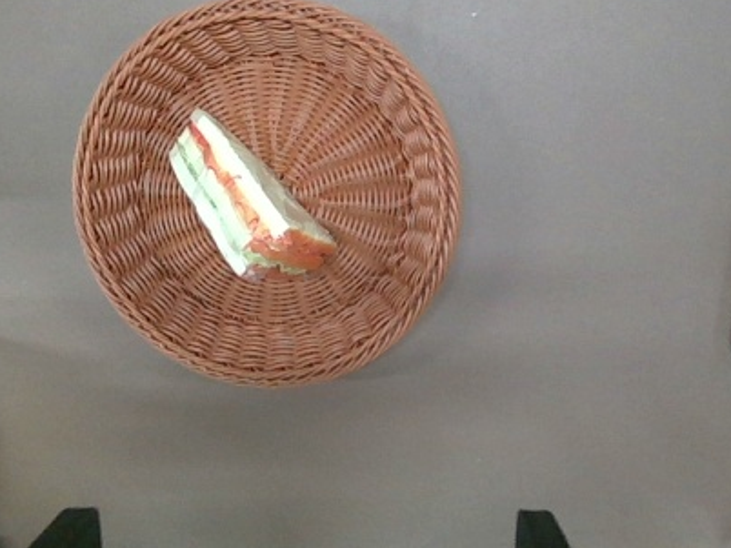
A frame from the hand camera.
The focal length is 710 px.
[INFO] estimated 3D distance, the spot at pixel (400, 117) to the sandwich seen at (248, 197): 14 cm
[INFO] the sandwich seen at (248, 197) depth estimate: 48 cm
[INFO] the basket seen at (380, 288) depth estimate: 58 cm
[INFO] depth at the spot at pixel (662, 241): 59 cm
